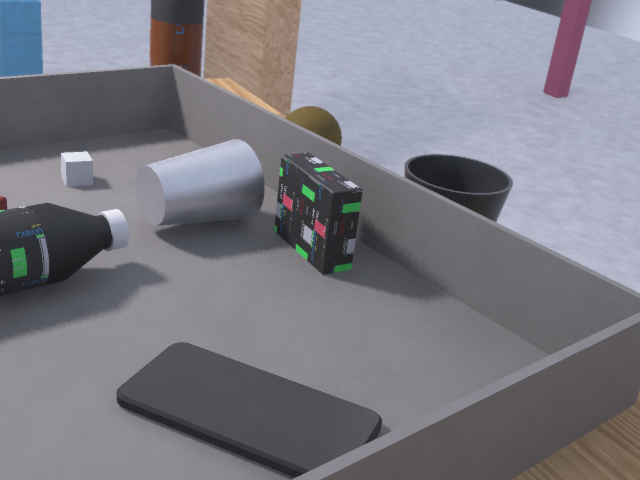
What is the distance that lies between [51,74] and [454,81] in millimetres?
3293

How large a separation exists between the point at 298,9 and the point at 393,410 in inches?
66.31

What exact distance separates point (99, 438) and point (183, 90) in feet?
1.71

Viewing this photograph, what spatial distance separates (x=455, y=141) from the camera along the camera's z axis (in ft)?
10.03

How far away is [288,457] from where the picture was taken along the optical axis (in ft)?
1.43

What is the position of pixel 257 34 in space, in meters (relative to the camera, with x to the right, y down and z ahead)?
(-0.158, -0.519, 2.048)

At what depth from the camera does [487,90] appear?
383.1cm

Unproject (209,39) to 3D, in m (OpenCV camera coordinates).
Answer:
(-0.316, -0.572, 2.314)

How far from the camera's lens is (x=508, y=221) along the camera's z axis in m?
2.41

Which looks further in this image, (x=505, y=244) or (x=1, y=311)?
(x=505, y=244)

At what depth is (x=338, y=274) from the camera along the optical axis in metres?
0.65

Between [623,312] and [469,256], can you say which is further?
[469,256]

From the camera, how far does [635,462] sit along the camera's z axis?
484mm

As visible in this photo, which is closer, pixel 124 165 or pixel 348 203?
pixel 348 203

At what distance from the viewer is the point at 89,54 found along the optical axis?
141.54 inches

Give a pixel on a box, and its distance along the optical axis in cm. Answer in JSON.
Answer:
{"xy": [317, 212], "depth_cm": 64.0}

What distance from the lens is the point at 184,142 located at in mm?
890

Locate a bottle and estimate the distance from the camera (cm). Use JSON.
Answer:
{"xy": [53, 243], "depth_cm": 55.5}

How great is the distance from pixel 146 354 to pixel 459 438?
0.723 feet
